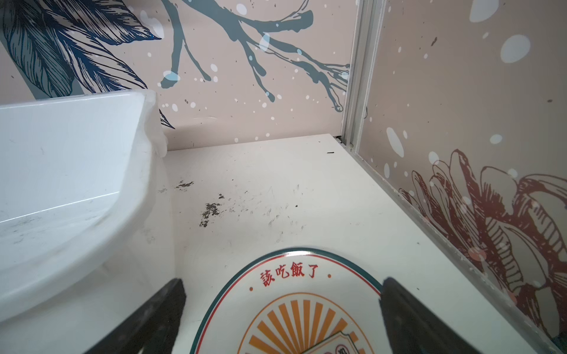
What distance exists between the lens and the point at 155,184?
4.64 inches

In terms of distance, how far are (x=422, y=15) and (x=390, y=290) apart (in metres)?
0.370

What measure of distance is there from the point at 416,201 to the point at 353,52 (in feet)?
1.044

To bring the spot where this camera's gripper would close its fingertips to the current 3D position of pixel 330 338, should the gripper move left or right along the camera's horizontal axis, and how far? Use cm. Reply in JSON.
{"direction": "right", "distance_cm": 4.2}

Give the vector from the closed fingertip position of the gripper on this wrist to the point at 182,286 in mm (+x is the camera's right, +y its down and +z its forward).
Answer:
(-46, -1, -1)

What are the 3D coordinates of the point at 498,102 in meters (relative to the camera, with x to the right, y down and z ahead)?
(0.234, -0.073, 0.215)

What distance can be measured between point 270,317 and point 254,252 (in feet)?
0.233

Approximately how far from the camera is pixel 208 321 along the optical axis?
0.181 m

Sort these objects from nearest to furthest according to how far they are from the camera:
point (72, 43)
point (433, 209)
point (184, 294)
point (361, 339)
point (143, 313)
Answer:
point (143, 313) < point (184, 294) < point (361, 339) < point (433, 209) < point (72, 43)

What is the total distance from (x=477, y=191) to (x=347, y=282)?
7.97 inches

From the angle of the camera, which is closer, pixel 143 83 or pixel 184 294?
pixel 184 294

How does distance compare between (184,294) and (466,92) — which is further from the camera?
(466,92)

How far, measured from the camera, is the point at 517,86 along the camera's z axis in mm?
198

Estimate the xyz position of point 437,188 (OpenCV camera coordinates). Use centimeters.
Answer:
(23.9, 2.1, 30.8)

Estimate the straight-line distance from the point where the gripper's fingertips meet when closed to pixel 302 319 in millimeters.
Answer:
118

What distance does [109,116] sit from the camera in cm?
28.3

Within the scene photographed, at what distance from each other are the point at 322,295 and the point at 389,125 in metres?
0.329

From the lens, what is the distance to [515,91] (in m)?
0.200

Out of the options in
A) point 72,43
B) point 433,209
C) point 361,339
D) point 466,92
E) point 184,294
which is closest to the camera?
point 184,294

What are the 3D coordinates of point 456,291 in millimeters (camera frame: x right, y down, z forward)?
(178, 112, 203)

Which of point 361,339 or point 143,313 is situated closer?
point 143,313

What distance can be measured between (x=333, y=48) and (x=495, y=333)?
1.551 ft

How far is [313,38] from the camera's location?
1.374ft

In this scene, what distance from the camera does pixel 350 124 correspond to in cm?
50.3

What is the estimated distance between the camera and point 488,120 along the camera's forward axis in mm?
227

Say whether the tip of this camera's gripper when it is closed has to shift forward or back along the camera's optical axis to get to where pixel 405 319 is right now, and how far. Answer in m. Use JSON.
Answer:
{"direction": "back", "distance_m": 0.018}

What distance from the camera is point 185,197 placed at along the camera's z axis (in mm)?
327
